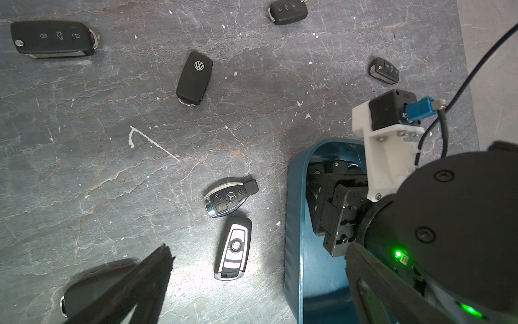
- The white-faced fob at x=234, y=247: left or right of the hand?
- Left
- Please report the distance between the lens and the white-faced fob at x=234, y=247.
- 23.1 centimeters
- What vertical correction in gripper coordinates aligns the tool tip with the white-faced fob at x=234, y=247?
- Down 11.5 centimeters
